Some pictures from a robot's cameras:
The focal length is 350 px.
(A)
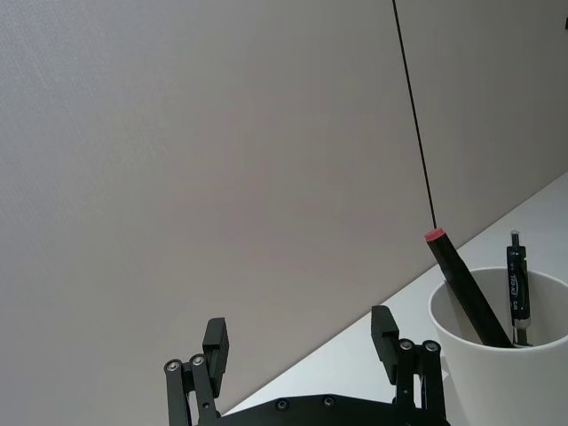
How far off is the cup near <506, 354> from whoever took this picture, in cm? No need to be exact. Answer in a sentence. That's 20 cm.
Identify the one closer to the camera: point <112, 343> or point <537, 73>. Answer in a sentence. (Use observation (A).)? That would be point <112, 343>.
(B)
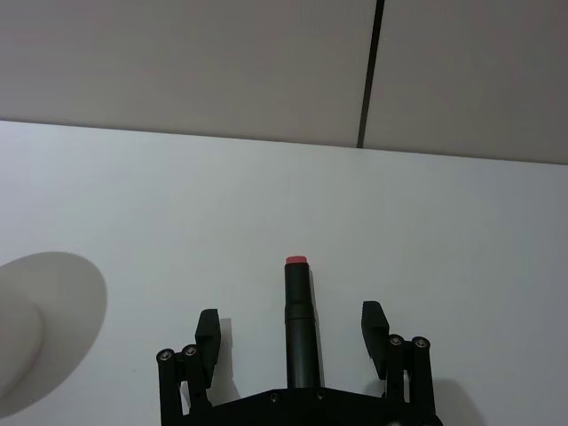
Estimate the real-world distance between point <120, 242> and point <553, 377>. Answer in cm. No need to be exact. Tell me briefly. Roughly 26 cm in a straight line.
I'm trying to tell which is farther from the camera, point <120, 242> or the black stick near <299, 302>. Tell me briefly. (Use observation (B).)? point <120, 242>
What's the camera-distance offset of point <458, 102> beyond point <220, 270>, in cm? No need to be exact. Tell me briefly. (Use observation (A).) Approximately 15 cm.
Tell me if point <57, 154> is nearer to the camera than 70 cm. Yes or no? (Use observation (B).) yes
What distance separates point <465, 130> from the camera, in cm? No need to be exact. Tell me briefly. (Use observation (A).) Depth: 50 cm.
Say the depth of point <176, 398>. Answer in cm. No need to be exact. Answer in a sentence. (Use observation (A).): I'd estimate 15 cm.
